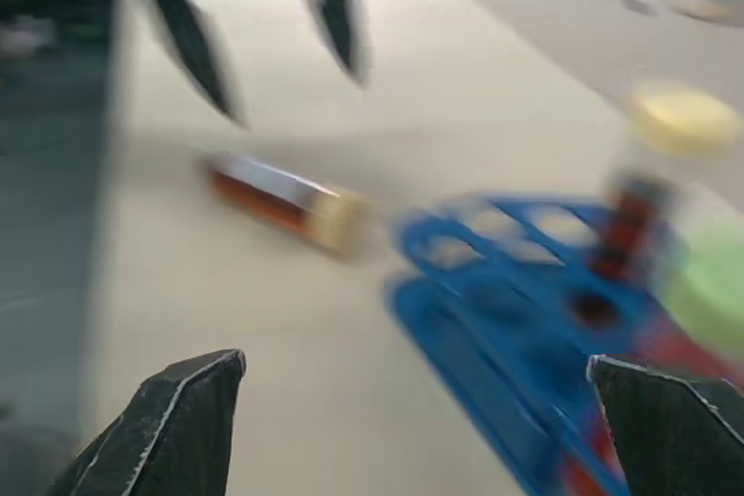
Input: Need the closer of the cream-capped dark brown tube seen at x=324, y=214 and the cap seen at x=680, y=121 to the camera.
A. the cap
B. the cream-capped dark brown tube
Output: A
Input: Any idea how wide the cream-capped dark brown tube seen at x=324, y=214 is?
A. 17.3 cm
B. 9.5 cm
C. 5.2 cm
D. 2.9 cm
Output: D
